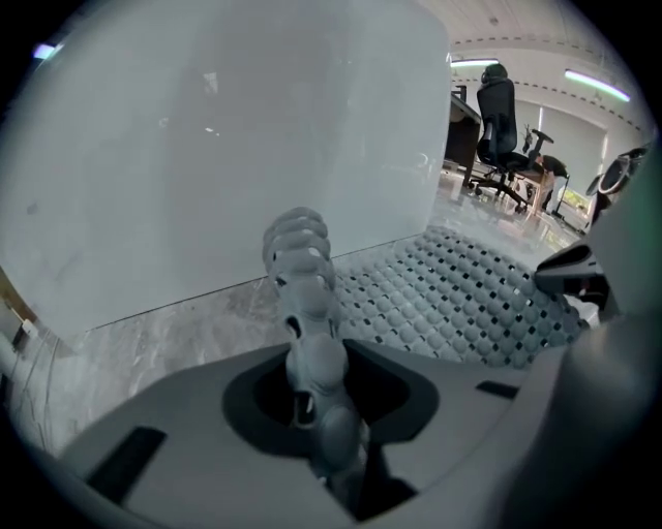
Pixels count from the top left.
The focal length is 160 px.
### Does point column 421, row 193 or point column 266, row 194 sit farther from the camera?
Point column 421, row 193

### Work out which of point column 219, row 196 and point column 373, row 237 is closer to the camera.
Point column 219, row 196

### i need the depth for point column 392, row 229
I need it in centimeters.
33.0 cm

